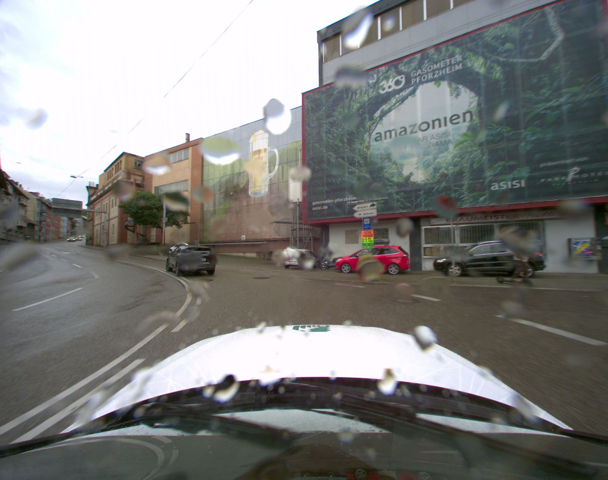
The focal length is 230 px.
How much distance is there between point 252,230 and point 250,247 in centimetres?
236

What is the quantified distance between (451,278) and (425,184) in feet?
19.0

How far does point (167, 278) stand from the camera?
10591 mm

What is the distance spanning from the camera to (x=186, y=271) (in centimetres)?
1131

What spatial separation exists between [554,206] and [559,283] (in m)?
4.95

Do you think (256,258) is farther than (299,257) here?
Yes

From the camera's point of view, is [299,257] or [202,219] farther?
[202,219]

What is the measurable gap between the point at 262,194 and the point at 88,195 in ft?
186

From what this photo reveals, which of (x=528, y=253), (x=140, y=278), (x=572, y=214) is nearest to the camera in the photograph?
(x=528, y=253)

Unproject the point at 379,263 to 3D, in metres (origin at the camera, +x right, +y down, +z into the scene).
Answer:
(4.15, 1.43, 13.21)

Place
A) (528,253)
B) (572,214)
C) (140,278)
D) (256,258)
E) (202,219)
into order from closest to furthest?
(528,253)
(140,278)
(572,214)
(256,258)
(202,219)

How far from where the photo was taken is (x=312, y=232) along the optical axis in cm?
2566

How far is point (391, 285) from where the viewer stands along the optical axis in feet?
29.4

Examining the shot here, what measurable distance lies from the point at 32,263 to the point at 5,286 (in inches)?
453

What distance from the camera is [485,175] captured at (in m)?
12.0

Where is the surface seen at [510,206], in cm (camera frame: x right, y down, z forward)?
(1029, -161, 1156)

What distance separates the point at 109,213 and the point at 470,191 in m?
55.0

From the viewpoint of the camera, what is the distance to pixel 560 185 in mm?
10753

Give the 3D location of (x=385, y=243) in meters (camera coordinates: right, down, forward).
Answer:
(4.59, 0.27, 13.59)

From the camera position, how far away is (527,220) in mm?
12136

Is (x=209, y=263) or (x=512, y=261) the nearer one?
(x=512, y=261)

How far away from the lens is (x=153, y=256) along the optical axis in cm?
2482

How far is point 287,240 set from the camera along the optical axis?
89.2 feet
